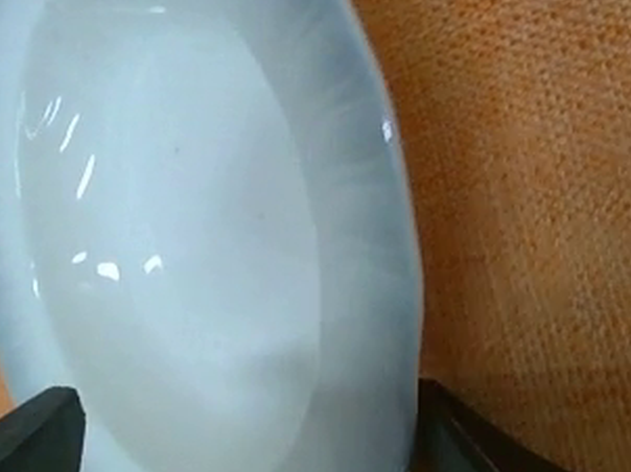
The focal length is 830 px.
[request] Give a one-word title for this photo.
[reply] Dish
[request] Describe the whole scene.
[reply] A shiny, empty white dish with a raised rim fills most of the left and centre of the view. It rests on an orange-brown surface with a woven texture, and bright reflections show on its glaze. Dark gripper fingers are partly visible at the bottom left and bottom right.
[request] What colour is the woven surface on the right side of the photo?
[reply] Orange-brown
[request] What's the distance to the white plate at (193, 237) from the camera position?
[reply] 0.209 m.
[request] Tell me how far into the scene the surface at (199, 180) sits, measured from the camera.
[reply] 0.201 m.
